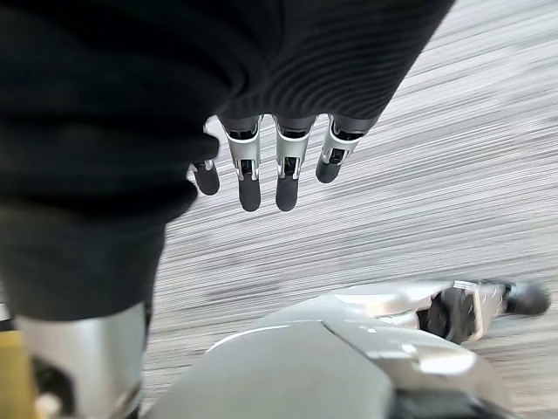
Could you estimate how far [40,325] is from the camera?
0.230 ft

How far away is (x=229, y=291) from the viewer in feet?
2.025

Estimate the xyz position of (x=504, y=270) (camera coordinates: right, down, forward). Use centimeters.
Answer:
(39.8, 8.7, 44.6)

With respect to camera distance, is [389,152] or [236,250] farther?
[236,250]

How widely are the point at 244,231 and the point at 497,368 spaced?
1.733 ft

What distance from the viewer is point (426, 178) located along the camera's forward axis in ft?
1.689

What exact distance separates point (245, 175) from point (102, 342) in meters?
0.103

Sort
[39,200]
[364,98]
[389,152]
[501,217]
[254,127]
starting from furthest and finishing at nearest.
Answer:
[389,152] → [501,217] → [254,127] → [364,98] → [39,200]

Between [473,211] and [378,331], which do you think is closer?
[378,331]

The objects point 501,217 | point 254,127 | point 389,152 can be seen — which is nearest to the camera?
point 254,127

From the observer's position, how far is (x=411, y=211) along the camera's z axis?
51.3cm

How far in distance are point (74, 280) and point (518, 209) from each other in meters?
0.619

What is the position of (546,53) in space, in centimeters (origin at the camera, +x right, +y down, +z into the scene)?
(52.6, -31.6, 48.3)

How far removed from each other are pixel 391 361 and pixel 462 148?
54.3cm

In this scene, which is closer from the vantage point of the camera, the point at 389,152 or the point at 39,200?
the point at 39,200

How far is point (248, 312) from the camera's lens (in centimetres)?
59.2

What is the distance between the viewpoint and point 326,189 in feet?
1.910

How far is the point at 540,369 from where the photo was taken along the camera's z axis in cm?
40.4

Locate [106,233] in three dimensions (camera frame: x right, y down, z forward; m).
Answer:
(-0.030, 0.003, 0.048)

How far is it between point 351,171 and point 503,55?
36.4cm

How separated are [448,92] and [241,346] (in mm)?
647

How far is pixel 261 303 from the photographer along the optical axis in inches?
23.01

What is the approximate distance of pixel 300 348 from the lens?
9.6 cm
